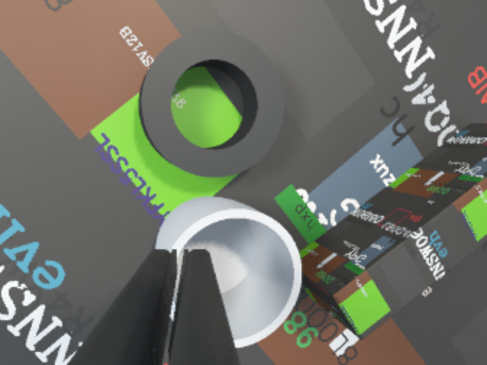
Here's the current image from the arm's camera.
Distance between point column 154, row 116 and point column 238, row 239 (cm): 6.1 cm
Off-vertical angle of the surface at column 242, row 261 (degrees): 89°
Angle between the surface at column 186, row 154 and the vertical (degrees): 90°
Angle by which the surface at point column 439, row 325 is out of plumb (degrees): 90°
